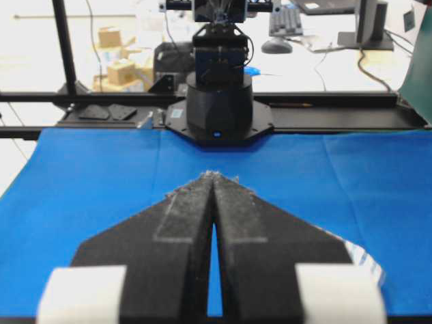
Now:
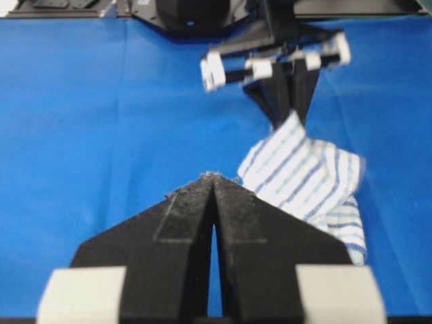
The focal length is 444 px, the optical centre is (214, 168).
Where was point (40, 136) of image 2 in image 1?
[80, 231]
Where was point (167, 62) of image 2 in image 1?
[196, 168]
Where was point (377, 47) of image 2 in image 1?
[387, 158]
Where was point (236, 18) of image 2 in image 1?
[258, 130]
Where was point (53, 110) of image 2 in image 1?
[93, 208]
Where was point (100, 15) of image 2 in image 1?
[138, 126]
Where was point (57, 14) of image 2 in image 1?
[99, 125]
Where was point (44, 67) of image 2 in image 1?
[86, 170]
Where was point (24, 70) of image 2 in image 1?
[69, 173]
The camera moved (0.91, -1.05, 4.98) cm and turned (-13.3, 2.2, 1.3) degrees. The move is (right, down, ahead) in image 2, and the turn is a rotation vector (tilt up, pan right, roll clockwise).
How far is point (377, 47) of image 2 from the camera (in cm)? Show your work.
Same point in image 1: (387, 158)
Lens distortion: small
Corrected for the turn = (387, 158) rotated by (13.3, -2.2, -1.3) degrees = (372, 49)
Shift in x = 372 - 377 = -5 px, too small to triangulate
Depth ≈ 67.5 cm
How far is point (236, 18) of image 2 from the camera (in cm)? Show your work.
Same point in image 1: (258, 130)
Lens distortion: small
Corrected for the turn = (258, 130) rotated by (13.3, -2.2, -1.3) degrees = (240, 22)
Shift in x = 240 - 236 = 4 px, too small to triangulate
Depth ≈ 69.3 cm
